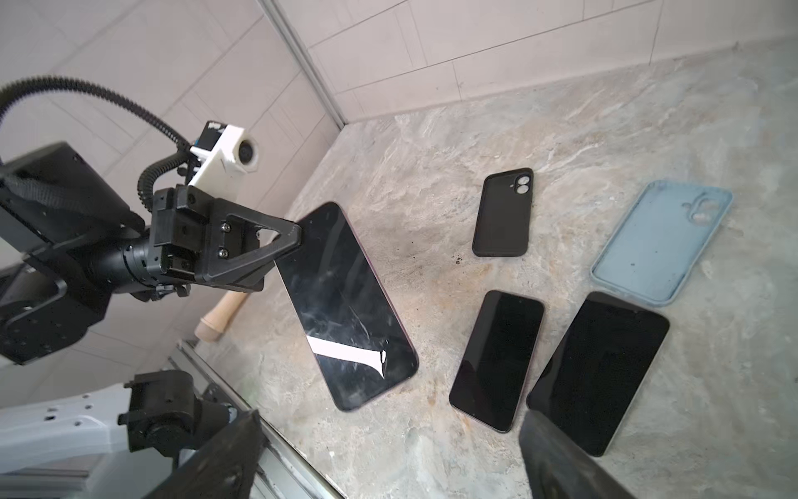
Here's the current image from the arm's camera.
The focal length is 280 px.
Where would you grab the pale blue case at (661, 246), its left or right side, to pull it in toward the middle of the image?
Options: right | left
left
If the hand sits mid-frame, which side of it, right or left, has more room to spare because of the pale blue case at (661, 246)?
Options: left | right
left
